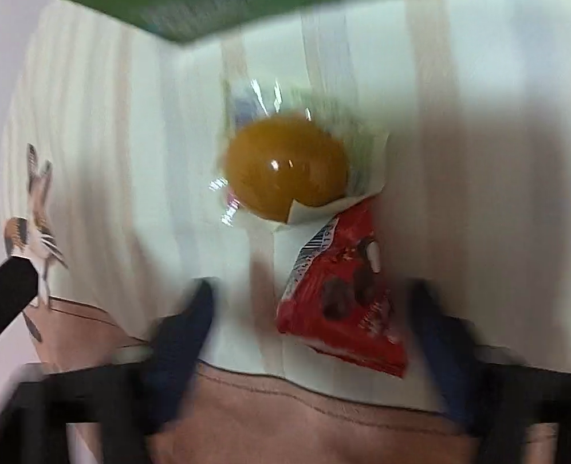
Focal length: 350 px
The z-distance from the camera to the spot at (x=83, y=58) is 22 cm.
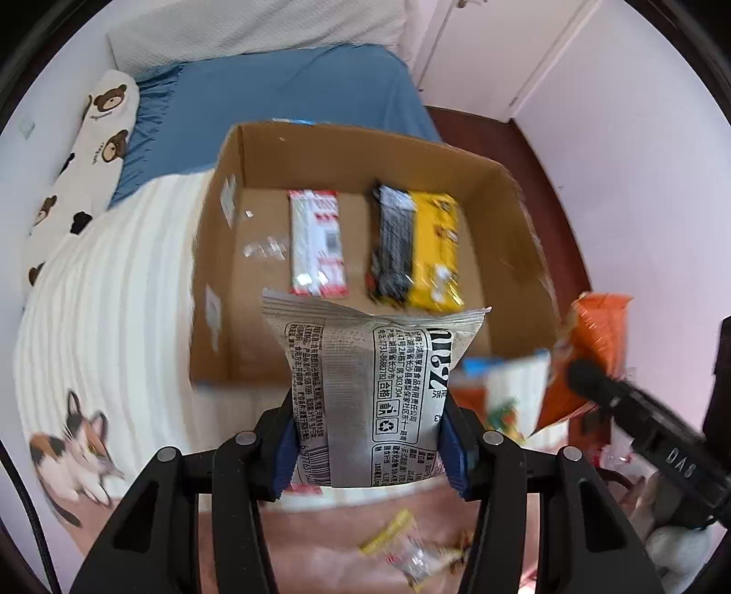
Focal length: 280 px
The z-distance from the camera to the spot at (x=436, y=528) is 30 cm.
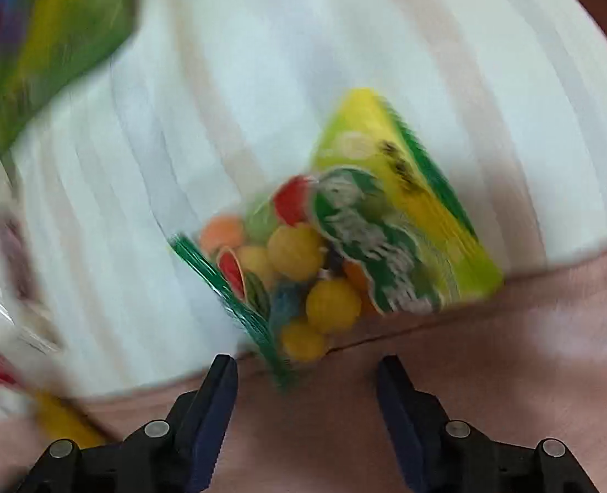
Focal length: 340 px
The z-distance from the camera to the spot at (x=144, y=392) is 13 cm.
